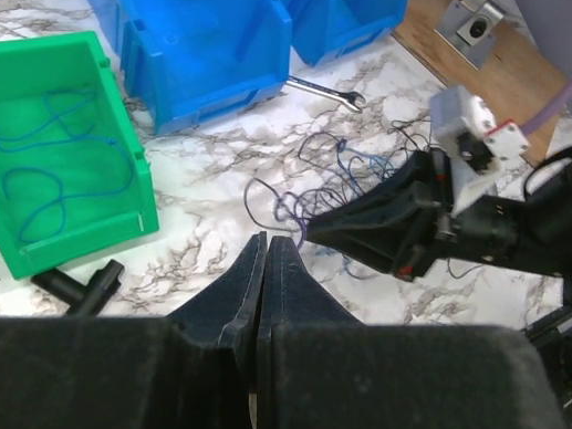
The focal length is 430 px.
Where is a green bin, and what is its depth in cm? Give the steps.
Location: (23, 42)
Opposite edges: (15, 41), (86, 254)
Apparent size = √((86 − 15)² + (254 − 41)²) = 225 px
Real size ≈ 18.3 cm
Depth = focal length × real size / apparent size = 430 × 18.3 / 225 = 35.0 cm
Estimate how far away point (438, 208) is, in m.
0.302
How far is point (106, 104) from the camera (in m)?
0.384
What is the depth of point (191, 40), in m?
0.503
